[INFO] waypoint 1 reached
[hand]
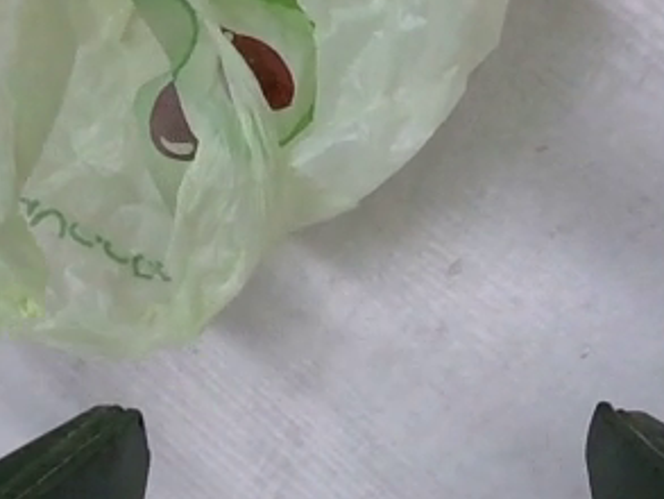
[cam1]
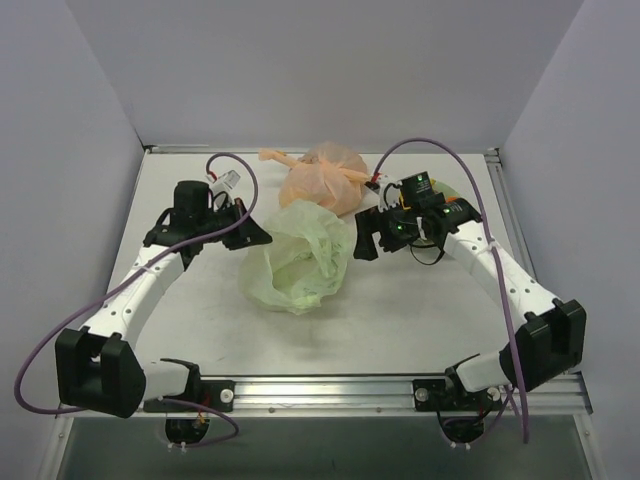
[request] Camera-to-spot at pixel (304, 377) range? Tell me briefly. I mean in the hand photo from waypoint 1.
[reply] The depth of the spot at pixel (304, 377) is 34.6cm.
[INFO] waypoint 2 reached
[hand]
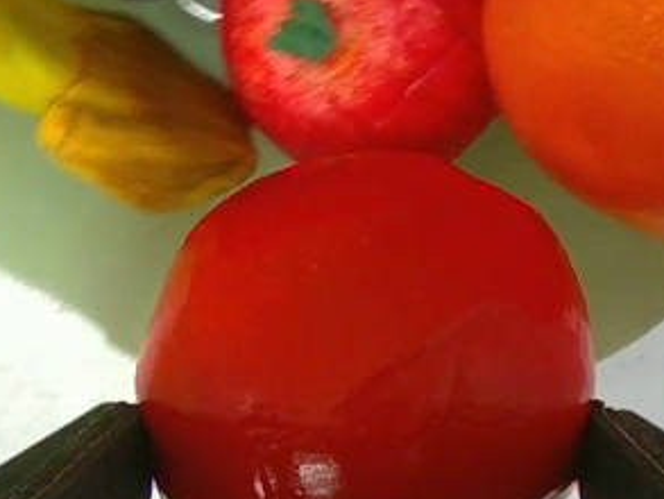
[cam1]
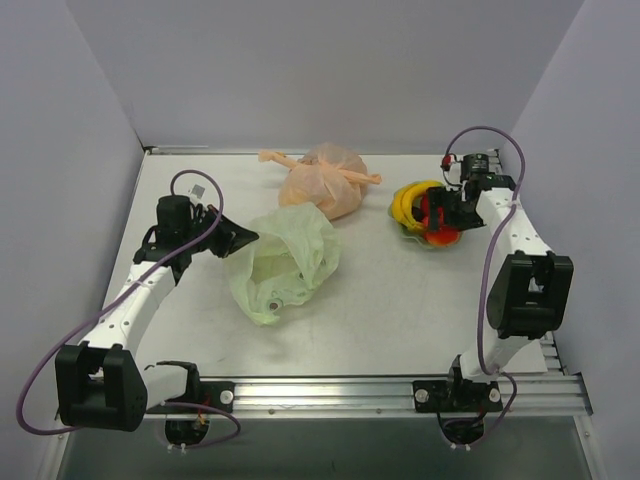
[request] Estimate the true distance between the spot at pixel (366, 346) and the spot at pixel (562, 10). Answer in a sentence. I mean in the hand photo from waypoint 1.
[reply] The distance separating the spot at pixel (366, 346) and the spot at pixel (562, 10) is roughly 13.7cm.
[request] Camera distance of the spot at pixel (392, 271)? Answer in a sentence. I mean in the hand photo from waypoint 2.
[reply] Seen from the camera, the spot at pixel (392, 271) lies at a depth of 12.6cm.
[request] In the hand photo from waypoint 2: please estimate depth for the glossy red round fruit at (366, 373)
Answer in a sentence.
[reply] From where the picture was taken, the glossy red round fruit at (366, 373) is about 12.1cm away.
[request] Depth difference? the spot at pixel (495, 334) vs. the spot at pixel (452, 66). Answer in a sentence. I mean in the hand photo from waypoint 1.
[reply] Subtracting the depth of the spot at pixel (452, 66) from that of the spot at pixel (495, 334) gives 10.8cm.
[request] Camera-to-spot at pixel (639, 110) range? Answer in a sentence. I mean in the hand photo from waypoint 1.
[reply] The z-distance from the camera to the spot at pixel (639, 110) is 28.9cm.
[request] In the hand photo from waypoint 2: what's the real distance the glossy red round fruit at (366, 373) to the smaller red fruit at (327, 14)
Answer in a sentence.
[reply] The vector from the glossy red round fruit at (366, 373) to the smaller red fruit at (327, 14) has a length of 7.2cm.
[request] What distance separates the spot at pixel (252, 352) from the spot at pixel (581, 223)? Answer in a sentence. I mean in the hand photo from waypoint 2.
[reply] Going straight from the spot at pixel (252, 352) to the spot at pixel (581, 223) covers 10.9cm.
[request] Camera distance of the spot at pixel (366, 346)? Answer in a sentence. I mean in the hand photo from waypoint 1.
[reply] The spot at pixel (366, 346) lies at roughly 33.5cm from the camera.
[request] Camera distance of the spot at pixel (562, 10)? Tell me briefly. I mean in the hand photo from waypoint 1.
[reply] The spot at pixel (562, 10) sits 29.4cm from the camera.
